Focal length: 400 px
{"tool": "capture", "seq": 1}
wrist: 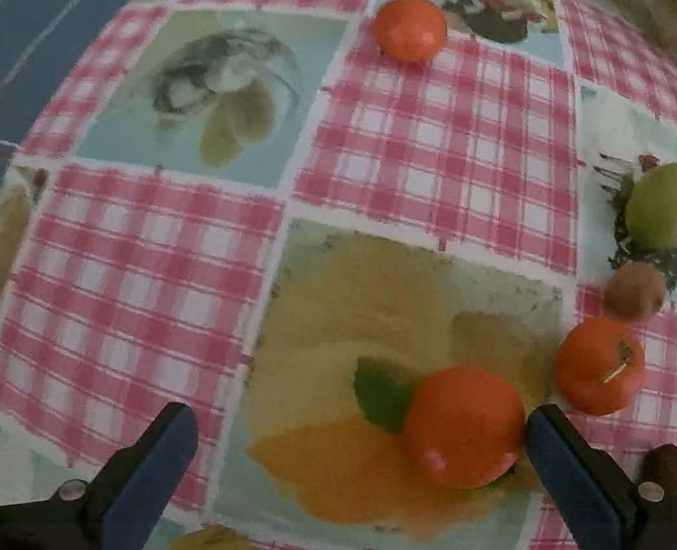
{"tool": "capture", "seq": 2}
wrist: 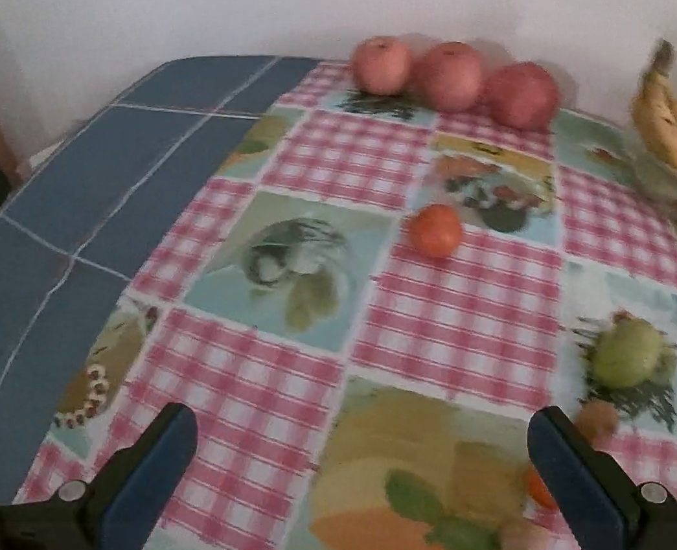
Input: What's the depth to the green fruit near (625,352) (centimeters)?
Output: 18.1 centimeters
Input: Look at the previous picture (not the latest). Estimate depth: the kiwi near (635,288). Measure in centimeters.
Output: 12.5 centimeters
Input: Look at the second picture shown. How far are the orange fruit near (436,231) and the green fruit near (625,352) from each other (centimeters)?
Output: 14.0 centimeters
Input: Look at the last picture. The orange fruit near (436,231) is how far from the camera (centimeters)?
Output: 24.6 centimeters
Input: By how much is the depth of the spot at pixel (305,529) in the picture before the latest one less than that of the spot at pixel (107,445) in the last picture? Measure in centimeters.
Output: 7.7 centimeters
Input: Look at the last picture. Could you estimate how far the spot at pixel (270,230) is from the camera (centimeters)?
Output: 29.1 centimeters
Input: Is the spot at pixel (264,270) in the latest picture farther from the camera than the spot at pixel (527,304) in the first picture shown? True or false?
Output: true
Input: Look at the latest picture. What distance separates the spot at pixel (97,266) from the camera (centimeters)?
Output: 28.0 centimeters
